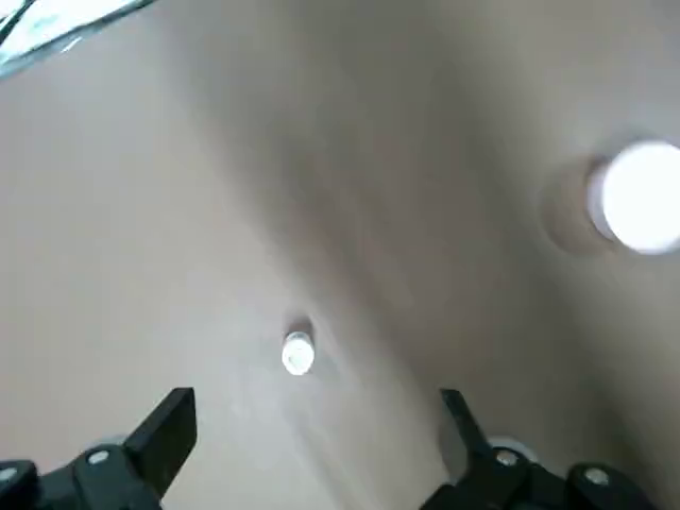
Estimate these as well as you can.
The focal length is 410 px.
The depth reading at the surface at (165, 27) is 42.4 centimetres.
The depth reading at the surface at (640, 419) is 53.8 centimetres.
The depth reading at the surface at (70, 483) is 9.0 centimetres.
